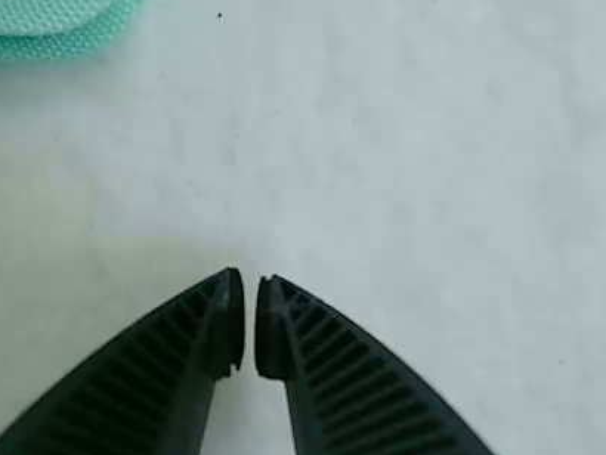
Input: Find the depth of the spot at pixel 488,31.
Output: 16.2 cm
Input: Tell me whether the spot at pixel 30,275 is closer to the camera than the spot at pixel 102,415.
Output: no
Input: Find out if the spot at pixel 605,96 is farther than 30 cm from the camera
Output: no
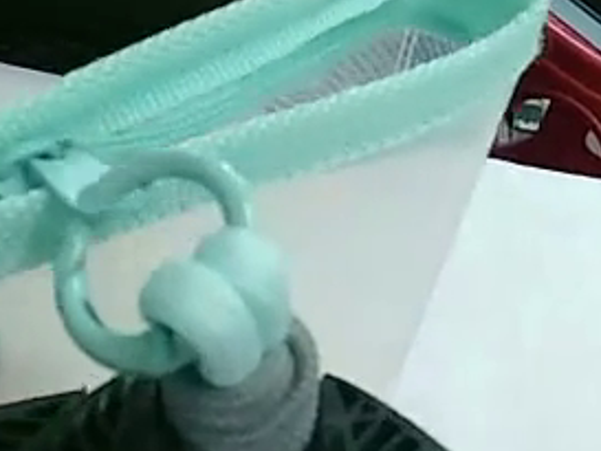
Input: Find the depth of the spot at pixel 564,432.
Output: 38.1 cm
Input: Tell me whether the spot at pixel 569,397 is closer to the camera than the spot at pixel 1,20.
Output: yes
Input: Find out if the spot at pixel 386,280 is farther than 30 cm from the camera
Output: yes
